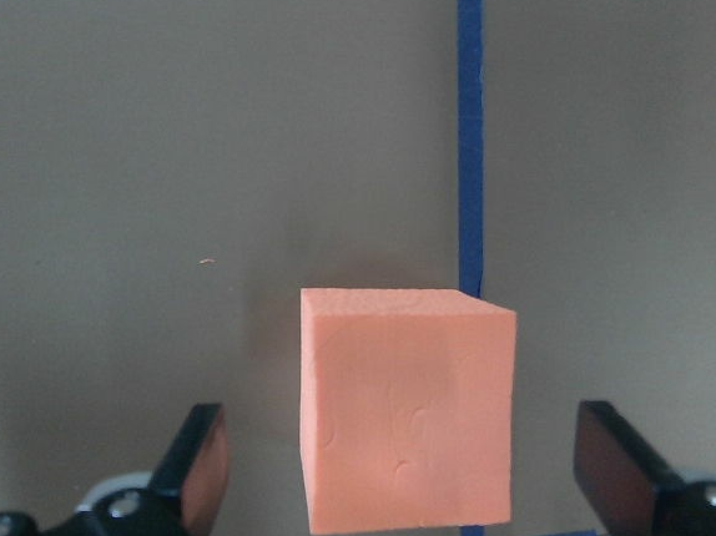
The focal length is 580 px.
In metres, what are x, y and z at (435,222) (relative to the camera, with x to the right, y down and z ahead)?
(0.030, -0.017, 0.221)

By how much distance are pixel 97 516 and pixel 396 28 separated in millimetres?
183

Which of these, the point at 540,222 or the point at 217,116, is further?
the point at 540,222

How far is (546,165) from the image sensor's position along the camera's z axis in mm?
226

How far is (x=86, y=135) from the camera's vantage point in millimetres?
201

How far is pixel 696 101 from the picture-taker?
0.23m

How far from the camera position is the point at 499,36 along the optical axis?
219mm

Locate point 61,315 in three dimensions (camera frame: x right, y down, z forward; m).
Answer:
(-0.104, 0.017, 0.205)

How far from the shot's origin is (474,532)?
0.23 meters

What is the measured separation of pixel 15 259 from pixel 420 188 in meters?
0.15

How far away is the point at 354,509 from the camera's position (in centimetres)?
16.3

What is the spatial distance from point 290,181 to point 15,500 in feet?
0.50

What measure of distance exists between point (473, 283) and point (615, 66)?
0.10 metres

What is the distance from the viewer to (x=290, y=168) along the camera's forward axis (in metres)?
0.21

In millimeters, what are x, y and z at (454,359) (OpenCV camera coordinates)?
(27, 26, 164)

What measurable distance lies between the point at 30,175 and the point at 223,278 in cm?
7.4

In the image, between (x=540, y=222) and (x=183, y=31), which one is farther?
(x=540, y=222)

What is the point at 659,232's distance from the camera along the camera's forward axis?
0.24 metres

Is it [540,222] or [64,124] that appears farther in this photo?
[540,222]

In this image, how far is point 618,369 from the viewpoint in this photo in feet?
0.78

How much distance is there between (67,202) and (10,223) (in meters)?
0.02
